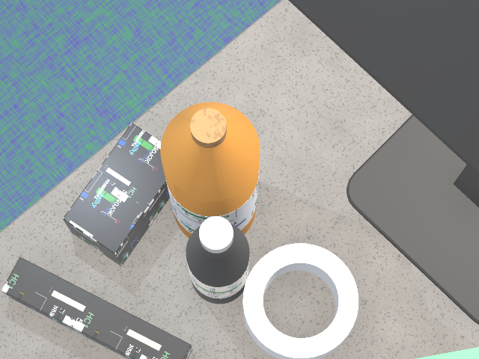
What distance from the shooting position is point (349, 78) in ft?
4.597

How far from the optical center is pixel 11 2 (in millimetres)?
2131

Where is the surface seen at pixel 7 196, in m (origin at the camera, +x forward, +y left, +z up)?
(2.055, 0.368, -0.027)

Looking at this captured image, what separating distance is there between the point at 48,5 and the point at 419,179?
3.145 ft

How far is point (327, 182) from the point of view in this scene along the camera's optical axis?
1374 millimetres

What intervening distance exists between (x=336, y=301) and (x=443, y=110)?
252 millimetres

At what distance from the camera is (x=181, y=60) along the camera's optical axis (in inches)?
82.98

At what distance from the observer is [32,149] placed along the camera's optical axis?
2073 millimetres

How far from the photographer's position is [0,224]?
2.044 m

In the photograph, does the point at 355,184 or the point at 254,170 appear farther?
the point at 355,184

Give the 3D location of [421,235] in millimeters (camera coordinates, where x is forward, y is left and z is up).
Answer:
(1351, -190, -59)

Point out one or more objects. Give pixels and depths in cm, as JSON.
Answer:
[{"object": "bottle", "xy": [218, 260], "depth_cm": 117.1}]

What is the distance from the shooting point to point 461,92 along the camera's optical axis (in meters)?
1.115

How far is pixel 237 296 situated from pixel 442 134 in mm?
275

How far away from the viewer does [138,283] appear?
1.349 m

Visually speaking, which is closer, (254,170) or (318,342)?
(254,170)

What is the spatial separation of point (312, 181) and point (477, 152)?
0.746 ft

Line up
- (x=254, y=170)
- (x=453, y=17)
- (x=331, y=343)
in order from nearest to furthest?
(x=453, y=17) < (x=254, y=170) < (x=331, y=343)
